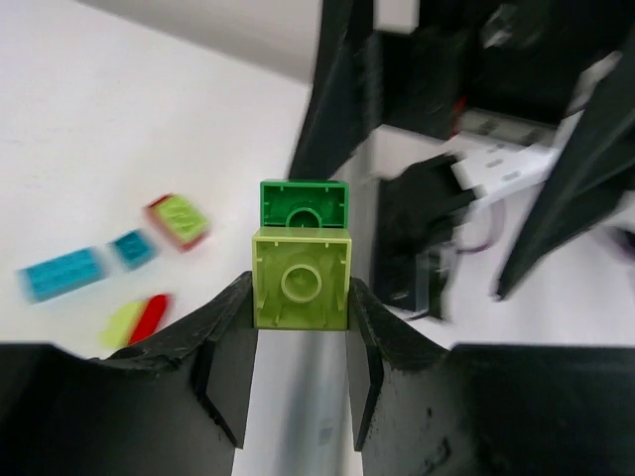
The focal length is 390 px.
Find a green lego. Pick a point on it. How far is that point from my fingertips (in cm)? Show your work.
Where the fingertips would meet: pixel (301, 285), depth ~ 14.9 cm
Green lego: pixel (301, 263), depth ~ 12.8 cm
Forward = object depth - fingertip depth = 12.8 - 14.9 = -2.1 cm
Right of the fingertips ~ 0.1 cm
Down from the fingertips ~ -1.0 cm
Straight-line distance = sqrt(forward**2 + right**2 + down**2) = sqrt((-2.1)**2 + 0.1**2 + (-1.0)**2) = 2.3 cm
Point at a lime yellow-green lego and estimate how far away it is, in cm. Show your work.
Pixel: (180, 215)
Edge pixels: (166, 200), (198, 235)
Span in the image = sqrt((198 - 166)**2 + (235 - 200)**2) = 47 px
Real span ~ 5.2 cm
Depth = focal length * real span / span in the image = 390 * 5.2 / 47 = 43.1 cm
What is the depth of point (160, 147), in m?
0.495
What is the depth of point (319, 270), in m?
0.129
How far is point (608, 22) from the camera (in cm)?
13.1
